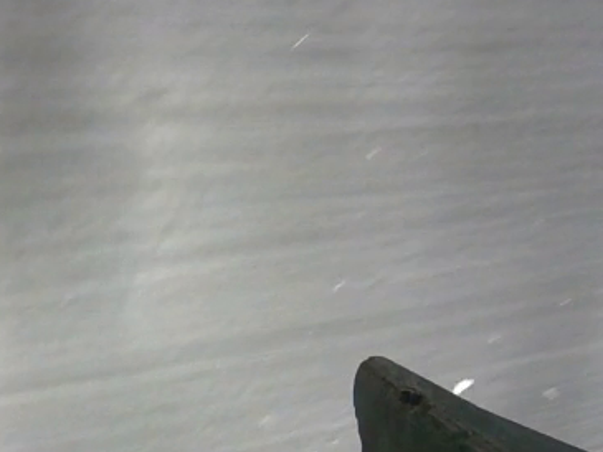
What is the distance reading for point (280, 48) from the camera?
0.252 meters

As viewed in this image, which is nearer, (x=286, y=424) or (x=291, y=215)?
(x=291, y=215)

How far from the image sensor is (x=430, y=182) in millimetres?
306

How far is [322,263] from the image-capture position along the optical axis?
286mm

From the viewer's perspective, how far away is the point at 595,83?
0.344 m

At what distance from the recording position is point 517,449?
9.5 cm

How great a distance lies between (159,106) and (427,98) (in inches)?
4.40

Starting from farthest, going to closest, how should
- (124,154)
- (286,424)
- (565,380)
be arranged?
1. (565,380)
2. (286,424)
3. (124,154)

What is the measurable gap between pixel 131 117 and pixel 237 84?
3.9cm

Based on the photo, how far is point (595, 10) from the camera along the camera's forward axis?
33.2 cm

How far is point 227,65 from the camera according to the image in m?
0.242

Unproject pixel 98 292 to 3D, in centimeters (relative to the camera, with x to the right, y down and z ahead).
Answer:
(-6.9, 2.3, 23.5)

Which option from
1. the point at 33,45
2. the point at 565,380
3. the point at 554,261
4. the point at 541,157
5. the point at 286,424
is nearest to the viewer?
the point at 33,45

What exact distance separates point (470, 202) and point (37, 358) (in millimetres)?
191

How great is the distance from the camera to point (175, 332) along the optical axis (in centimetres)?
25.7

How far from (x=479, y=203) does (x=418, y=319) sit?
0.181 ft

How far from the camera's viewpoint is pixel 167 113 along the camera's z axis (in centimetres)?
23.4

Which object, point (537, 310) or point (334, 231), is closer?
point (334, 231)

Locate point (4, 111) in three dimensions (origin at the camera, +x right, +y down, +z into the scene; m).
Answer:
(-0.089, -0.035, 0.204)

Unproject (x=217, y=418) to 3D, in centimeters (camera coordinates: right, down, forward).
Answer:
(-3.3, 7.6, 27.7)

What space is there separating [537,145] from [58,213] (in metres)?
0.211

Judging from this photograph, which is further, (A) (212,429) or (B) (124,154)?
(A) (212,429)

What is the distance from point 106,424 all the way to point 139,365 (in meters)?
0.026
